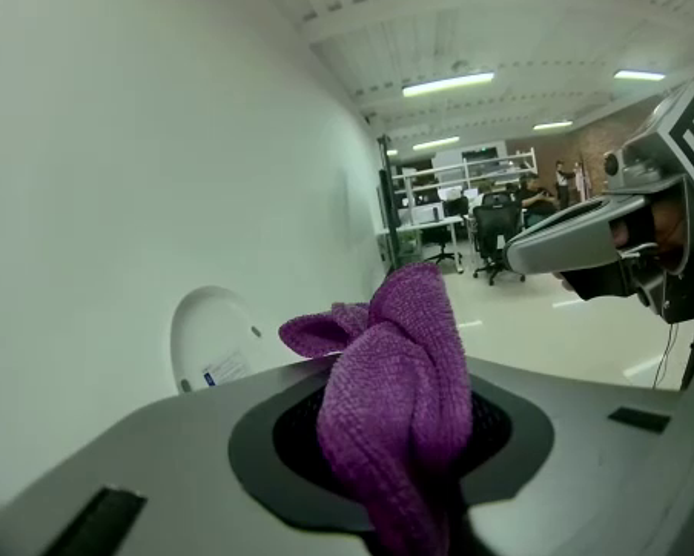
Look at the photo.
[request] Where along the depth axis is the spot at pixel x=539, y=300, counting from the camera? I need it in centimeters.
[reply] 173.4
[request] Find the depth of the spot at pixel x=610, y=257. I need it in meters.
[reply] 0.078
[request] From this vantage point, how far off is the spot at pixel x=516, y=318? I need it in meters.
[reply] 1.681
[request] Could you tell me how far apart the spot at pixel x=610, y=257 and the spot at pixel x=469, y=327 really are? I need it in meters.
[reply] 2.035
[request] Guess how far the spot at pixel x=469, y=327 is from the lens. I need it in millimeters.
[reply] 1845
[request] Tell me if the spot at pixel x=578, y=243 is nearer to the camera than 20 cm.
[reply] Yes
